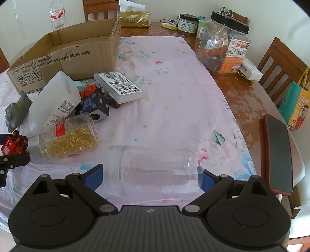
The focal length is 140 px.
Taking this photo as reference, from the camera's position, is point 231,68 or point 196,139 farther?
point 231,68

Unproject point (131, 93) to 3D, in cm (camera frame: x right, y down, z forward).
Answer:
(-2.8, -5.9, 21.2)

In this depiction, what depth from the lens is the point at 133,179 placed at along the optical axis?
0.11 m

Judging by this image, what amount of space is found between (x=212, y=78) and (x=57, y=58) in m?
0.32

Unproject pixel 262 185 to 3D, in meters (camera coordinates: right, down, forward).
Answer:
(0.069, 0.032, 0.064)

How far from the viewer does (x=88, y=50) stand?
0.20 metres

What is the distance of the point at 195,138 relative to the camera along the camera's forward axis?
0.20 meters

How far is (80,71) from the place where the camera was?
0.23m

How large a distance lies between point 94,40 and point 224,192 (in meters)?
0.47

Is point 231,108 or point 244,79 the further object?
point 244,79

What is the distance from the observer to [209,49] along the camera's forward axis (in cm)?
28.2

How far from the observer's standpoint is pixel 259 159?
0.18 m

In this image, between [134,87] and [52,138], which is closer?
[52,138]

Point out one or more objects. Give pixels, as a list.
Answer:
- clear empty jar (159, 170)
- phone (276, 155)

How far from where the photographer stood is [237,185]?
7.7 centimetres

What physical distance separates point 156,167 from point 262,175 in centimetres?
18.1

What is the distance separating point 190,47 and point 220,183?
41.5 cm

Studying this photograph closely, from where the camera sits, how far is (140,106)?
0.22 m
